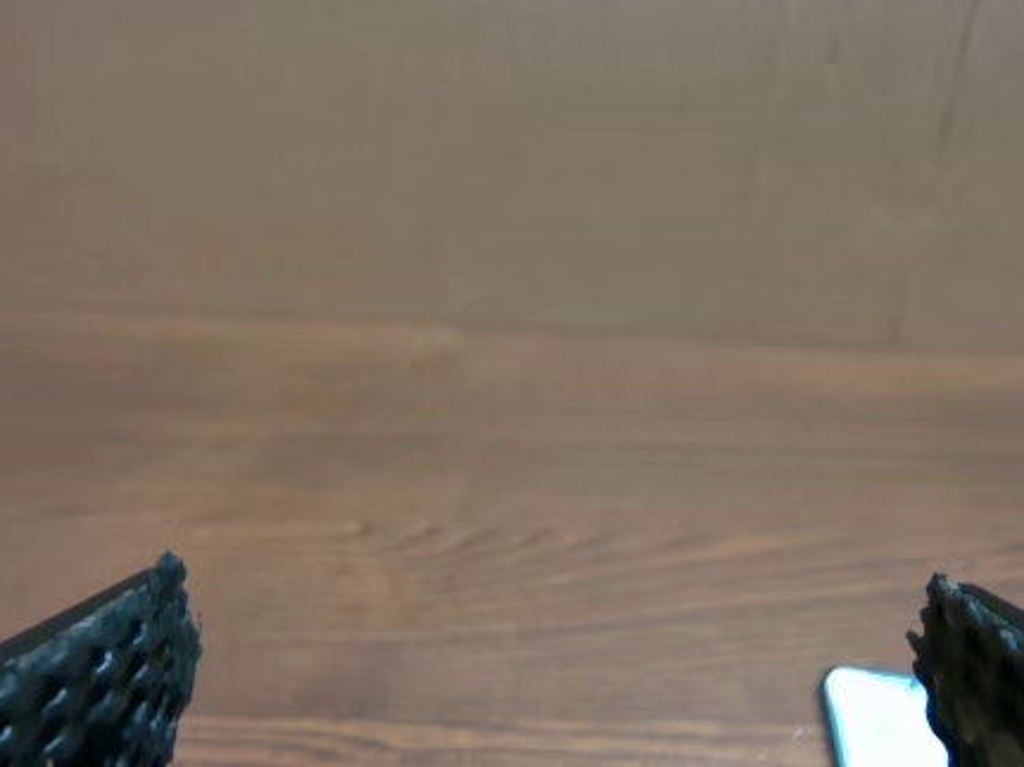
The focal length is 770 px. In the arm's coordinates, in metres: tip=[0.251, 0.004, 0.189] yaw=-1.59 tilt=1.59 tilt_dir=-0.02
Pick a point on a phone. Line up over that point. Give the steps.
Phone: pixel (877, 699)
Spot straight below the gripper: below the picture
Offset right in the picture ≈ 0.149 m
Offset up in the picture ≈ 0.159 m
Picture right, in the arm's axes = (cos(yaw), sin(yaw)) = (cos(-1.59), sin(-1.59)) = (-0.019, -1.000)
Picture up, in the arm's axes = (-sin(yaw), cos(yaw)) = (1.000, -0.019)
Move = offset right × picture right + offset up × picture up = 0.149 × (-0.019, -1.000) + 0.159 × (1.000, -0.019) = (0.156, -0.152) m
Goal = tip + move = (0.251, 0.004) + (0.156, -0.152) = (0.407, -0.148) m
Distance to move = √(0.156² + (-0.152)²) = 0.218 m
Already lined up (within 0.02 m)? 0.218 ≥ 0.02, so no
